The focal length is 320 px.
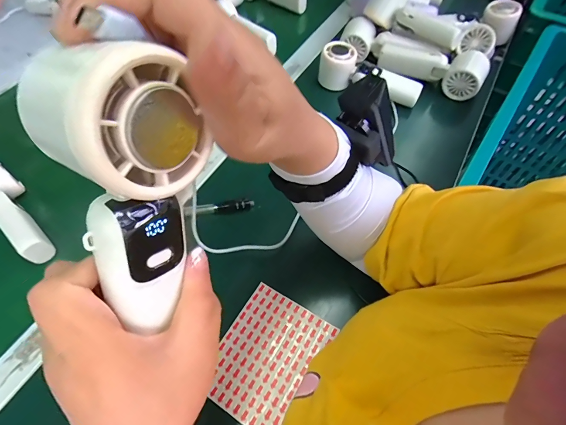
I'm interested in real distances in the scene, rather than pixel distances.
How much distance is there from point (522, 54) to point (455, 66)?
195mm

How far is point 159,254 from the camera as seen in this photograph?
152mm

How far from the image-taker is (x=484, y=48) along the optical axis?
0.502 meters

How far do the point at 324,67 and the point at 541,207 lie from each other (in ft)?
1.343

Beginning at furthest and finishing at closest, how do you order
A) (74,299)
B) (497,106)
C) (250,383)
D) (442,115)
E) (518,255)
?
(497,106) → (442,115) → (250,383) → (518,255) → (74,299)

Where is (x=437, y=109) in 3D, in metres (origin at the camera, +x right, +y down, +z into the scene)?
(0.255, -0.170, 0.526)

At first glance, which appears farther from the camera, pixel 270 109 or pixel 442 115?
pixel 442 115

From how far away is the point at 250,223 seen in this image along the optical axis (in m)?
0.451

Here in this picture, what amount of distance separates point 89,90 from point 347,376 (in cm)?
23.5

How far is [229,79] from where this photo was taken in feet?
0.344

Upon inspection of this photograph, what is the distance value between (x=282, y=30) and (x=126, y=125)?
76.1cm

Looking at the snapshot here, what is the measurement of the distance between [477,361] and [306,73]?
0.487 meters

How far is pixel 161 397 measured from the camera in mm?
145

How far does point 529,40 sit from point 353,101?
1.826ft

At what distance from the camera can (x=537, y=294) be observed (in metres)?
0.179

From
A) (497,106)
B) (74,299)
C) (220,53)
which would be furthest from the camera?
(497,106)

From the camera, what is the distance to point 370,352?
23.4 centimetres

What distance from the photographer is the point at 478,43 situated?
0.497 meters

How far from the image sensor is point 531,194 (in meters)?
0.205

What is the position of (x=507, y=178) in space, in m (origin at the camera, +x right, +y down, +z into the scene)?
(0.527, -0.079, 0.751)

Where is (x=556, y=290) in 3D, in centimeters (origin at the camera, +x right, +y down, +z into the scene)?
(14.8, 4.2, 17.3)

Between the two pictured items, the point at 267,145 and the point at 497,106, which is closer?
the point at 267,145

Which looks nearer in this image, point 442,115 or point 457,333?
point 457,333
